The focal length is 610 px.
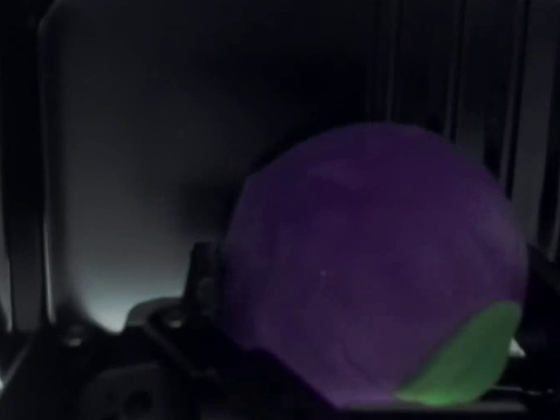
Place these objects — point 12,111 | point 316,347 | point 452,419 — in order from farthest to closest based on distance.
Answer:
1. point 12,111
2. point 316,347
3. point 452,419

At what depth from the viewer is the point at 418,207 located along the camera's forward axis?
5.29 inches

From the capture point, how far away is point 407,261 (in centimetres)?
13.2

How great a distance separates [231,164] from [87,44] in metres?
0.06

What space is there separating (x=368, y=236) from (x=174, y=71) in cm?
8.4

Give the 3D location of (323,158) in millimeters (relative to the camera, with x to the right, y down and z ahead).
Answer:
(10, -12, 141)

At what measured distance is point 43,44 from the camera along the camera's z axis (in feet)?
0.58

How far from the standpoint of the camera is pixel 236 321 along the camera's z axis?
13.7 centimetres

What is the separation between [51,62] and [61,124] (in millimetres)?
19

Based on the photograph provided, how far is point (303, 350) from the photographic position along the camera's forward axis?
0.431 feet

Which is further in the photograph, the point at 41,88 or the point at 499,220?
the point at 41,88

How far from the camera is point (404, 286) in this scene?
13.2cm

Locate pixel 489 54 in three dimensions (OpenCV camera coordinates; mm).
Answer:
(60, -45, 178)

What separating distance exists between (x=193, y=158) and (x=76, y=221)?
0.143 ft

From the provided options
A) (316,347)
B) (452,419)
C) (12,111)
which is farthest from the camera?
(12,111)

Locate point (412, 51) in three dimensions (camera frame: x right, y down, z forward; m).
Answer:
(0.038, -0.046, 0.178)

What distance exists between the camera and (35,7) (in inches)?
6.65

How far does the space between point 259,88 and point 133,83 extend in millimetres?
38

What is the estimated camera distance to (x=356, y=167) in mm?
139

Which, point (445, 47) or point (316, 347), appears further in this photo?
point (445, 47)

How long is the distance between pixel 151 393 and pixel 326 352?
0.124 ft

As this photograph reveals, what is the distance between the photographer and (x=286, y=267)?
0.440ft

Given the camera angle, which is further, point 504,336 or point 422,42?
point 422,42
